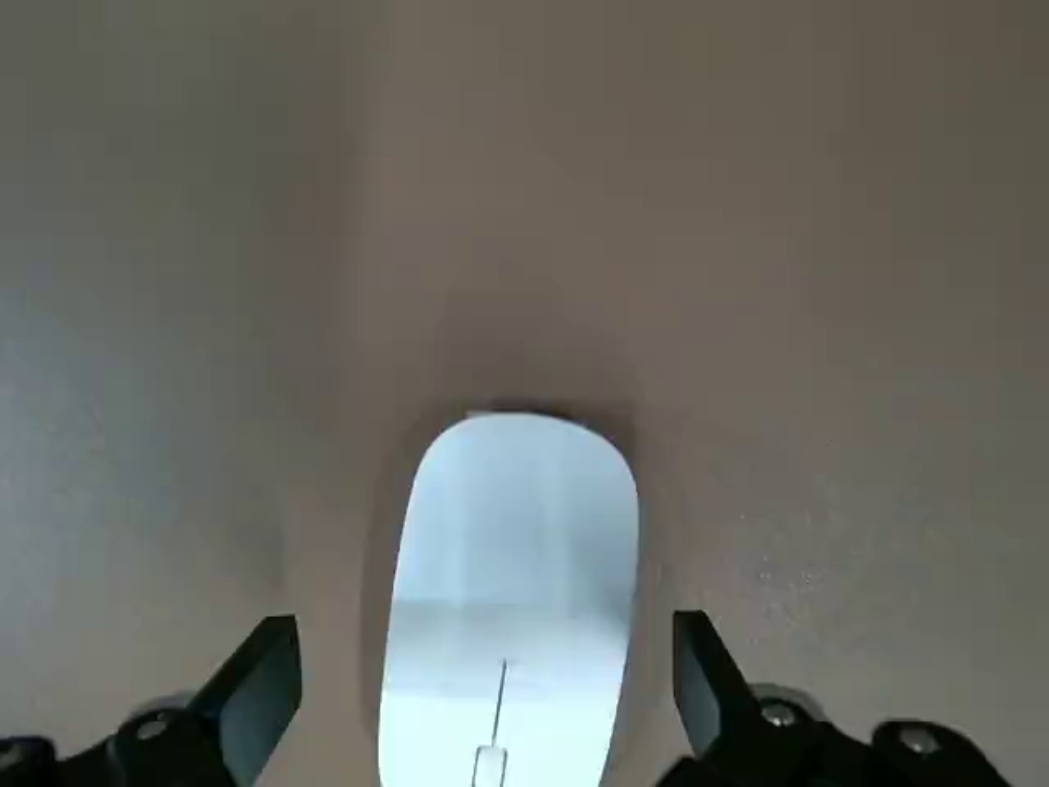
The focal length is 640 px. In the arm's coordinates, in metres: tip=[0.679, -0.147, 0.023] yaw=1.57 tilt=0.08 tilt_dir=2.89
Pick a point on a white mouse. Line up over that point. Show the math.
White mouse: at (510, 591)
Going straight down, the gripper lands at: (491, 618)
Offset right in the image ≈ 0.004 m
Offset up in the image ≈ 0.008 m
Image right, in the arm's axes = (cos(yaw), sin(yaw)) = (cos(1.57), sin(1.57)) = (0.001, 1.000)
Image up, in the arm's axes = (-sin(yaw), cos(yaw)) = (-1.000, 0.001)
Move = offset right × image right + offset up × image up = 0.004 × (0.001, 1.000) + 0.008 × (-1.000, 0.001) = (-0.008, 0.004) m
Goal = tip + move = (0.679, -0.147) + (-0.008, 0.004) = (0.671, -0.143) m
Length of the move = √((-0.008)² + 0.004²) = 0.009 m
Lined up to begin with (within 0.02 m)? 0.009 < 0.02, so yes
